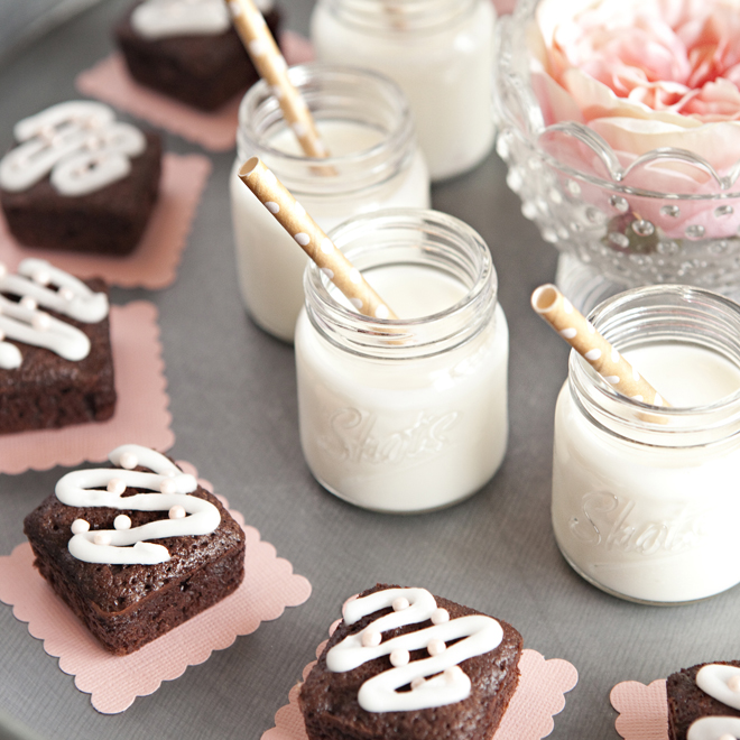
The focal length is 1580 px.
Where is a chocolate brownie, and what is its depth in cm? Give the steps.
Position in the image: (136, 584)
Edge pixels: (26, 533), (243, 573)
Span in the image = √((243 − 26)² + (573 − 533)²) = 221 px
Physical span ≈ 5.4 cm
Distance from the camera = focal length × physical span ÷ span in the image = 1580 × 5.4 ÷ 221 = 38.6 cm
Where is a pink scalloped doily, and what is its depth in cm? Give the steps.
Position in the image: (517, 714)
Edge pixels: (275, 717), (575, 683)
Span in the image = √((575 − 275)² + (717 − 683)²) = 302 px
Physical span ≈ 7.2 cm
Distance from the camera = focal length × physical span ÷ span in the image = 1580 × 7.2 ÷ 302 = 37.7 cm
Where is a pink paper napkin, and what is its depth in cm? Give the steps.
Position in the image: (172, 110)
Edge pixels: (84, 94), (311, 58)
Span in the image = √((311 − 84)² + (94 − 58)²) = 230 px
Physical span ≈ 8.0 cm
Distance from the camera = focal length × physical span ÷ span in the image = 1580 × 8.0 ÷ 230 = 55.0 cm
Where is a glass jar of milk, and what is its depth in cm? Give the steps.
Position in the image: (404, 367)
Edge pixels: (395, 510), (415, 210)
Span in the image = √((415 − 395)² + (510 − 210)²) = 301 px
Physical span ≈ 7.6 cm
Distance from the camera = focal length × physical span ÷ span in the image = 1580 × 7.6 ÷ 301 = 39.9 cm
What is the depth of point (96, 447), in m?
0.436
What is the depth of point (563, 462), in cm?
38.3
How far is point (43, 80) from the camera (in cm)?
55.9
